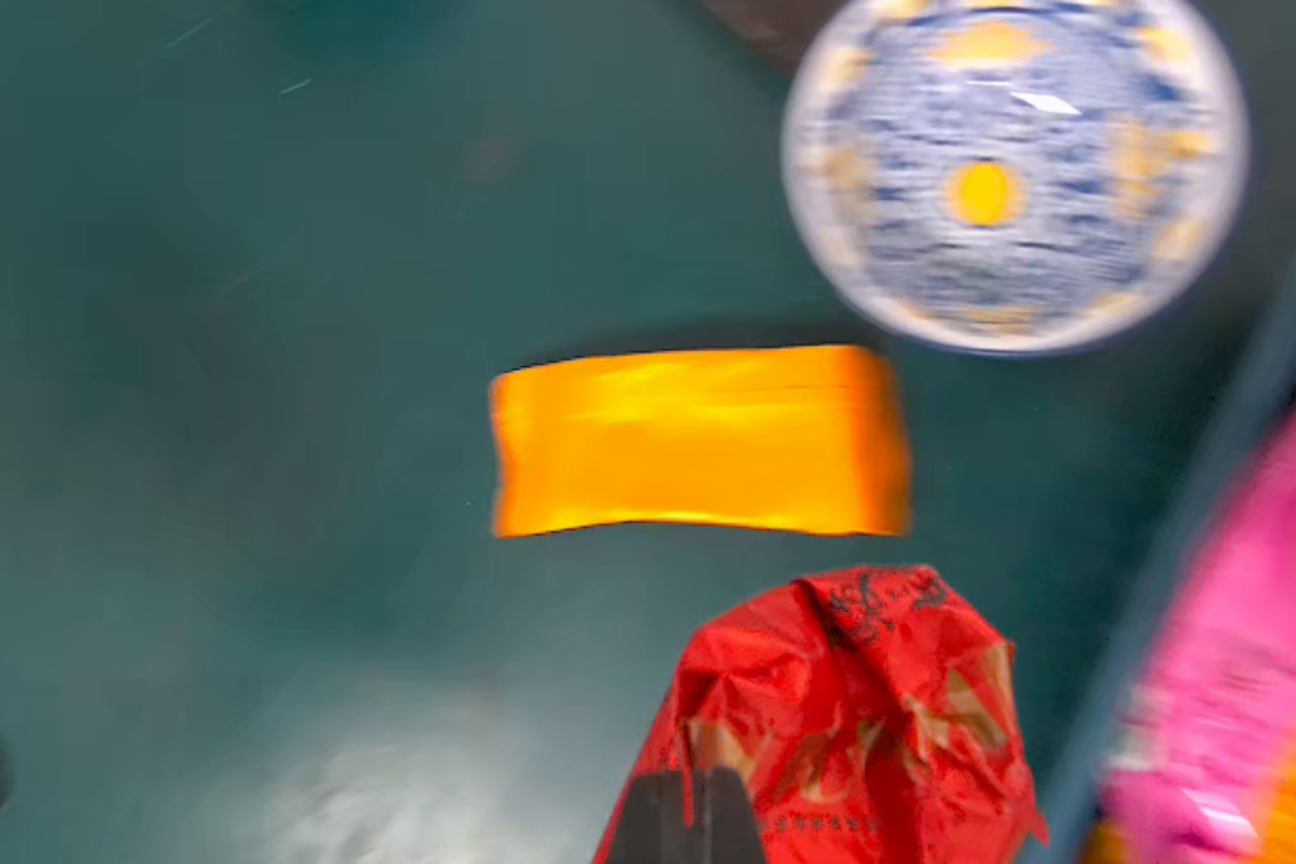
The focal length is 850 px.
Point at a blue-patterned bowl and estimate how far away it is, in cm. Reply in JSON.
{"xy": [1016, 111], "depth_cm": 27.8}
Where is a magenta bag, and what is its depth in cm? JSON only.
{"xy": [1275, 614], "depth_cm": 19.2}
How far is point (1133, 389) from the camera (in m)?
0.285
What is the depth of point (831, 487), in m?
0.267
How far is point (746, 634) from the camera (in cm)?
11.6
